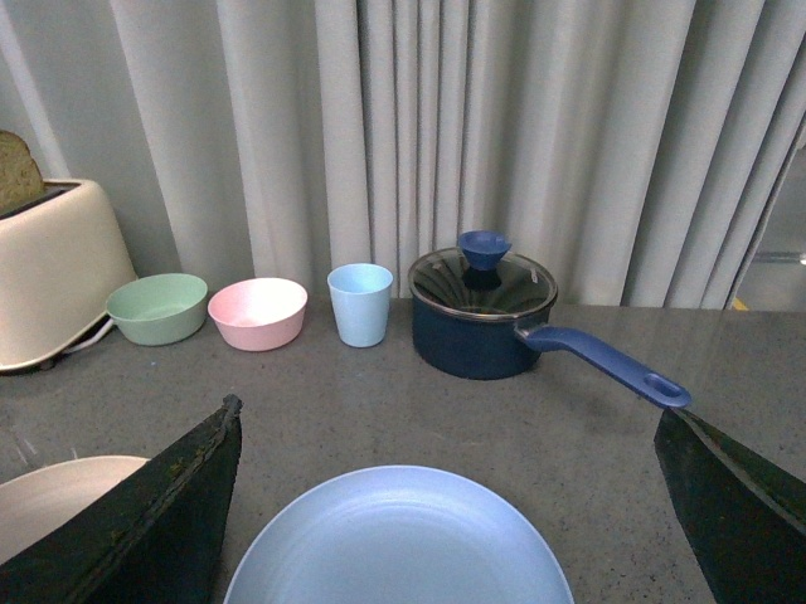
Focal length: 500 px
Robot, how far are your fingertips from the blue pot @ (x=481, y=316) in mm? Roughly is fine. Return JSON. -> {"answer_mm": 408}
